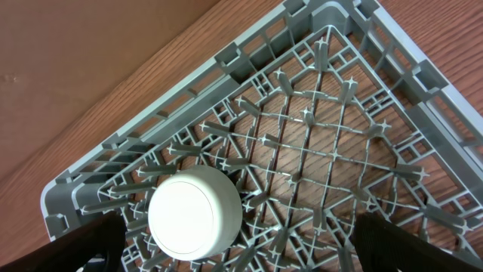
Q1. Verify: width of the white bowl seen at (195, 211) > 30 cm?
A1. No

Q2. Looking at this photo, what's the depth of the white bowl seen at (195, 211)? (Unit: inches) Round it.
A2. Maybe 11 in.

